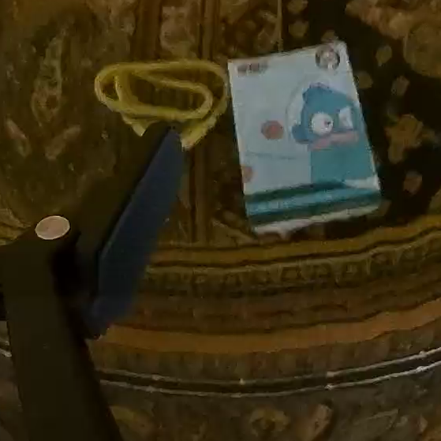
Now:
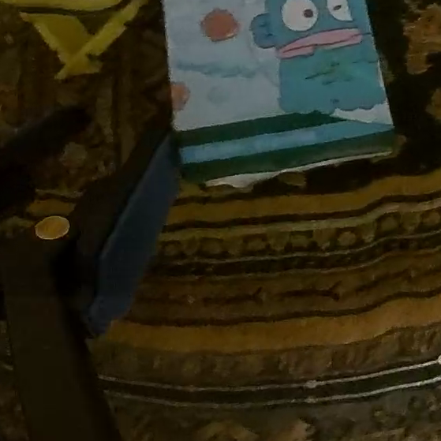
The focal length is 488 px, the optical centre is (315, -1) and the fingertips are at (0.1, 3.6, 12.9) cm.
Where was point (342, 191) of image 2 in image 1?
[348, 237]
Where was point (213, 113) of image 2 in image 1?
[268, 183]
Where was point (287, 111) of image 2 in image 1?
[315, 181]
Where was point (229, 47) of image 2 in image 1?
[279, 143]
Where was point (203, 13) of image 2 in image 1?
[261, 122]
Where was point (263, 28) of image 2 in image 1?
[300, 131]
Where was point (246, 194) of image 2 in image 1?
[285, 240]
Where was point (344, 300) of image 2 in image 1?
[351, 311]
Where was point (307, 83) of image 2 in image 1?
[327, 164]
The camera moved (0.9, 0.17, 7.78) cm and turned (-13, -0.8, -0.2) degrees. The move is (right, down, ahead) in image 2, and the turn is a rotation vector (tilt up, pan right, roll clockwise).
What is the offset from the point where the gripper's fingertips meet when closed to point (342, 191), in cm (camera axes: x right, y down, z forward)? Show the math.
Same point in image 1: (348, 237)
Lens distortion: too large to triangulate
Depth ≈ 13.2 cm
Right of the camera ≈ 0.8 cm
Down from the camera ≈ 5.5 cm
Offset = (right, down, depth) − fingertips = (0.8, 5.5, 13.2) − (0.1, 3.6, 12.9) = (0.7, 1.9, 0.3) cm
Between the fingers? no
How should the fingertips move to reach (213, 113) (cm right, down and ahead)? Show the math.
Same point in image 1: (268, 183)
Lens distortion: large, but it mostly cancels out here
Corrected for the turn = (268, 183) rotated by (13, 0.8, 0.2) degrees = (277, 64)
Parallax in x = 277 − 213 = 64 px
Pixels from centre = 277 − 315 = -38 px
Depth = (focal length × move right − pixels from centre × move ahead) ÷ parallax = (488 × 0.9 − (-38) × 7.78) ÷ 64 = (439.2 − (-295.64)) ÷ 64 = 734.84 ÷ 64 = 11.5 cm
Right of the camera = (x − centre x) × depth ÷ focal length = (213 − 315) × 11.5 ÷ 488 = -2.4 cm
Down from the camera = (y − centre y) × depth ÷ focal length = (113 − (-1)) × 11.5 ÷ 488 = 2.7 cm
Offset = (right, down, depth) − fingertips = (-2.4, 2.7, 11.5) − (0.1, 3.6, 12.9) = (-2.5, -0.9, -1.4) cm
Between the fingers? maybe
